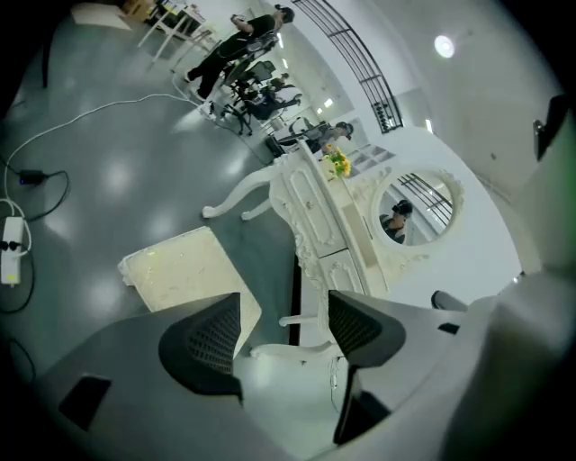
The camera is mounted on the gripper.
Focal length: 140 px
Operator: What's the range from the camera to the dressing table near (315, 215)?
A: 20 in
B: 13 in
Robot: A
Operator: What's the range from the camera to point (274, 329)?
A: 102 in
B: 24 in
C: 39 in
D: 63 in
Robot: C
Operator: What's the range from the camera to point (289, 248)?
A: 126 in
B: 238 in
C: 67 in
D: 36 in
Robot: C
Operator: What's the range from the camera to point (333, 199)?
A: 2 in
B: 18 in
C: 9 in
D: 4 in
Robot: B
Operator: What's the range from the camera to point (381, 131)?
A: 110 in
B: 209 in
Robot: A
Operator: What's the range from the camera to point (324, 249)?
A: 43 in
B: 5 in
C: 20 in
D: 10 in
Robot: C
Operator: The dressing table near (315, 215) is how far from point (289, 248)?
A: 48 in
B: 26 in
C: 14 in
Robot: A
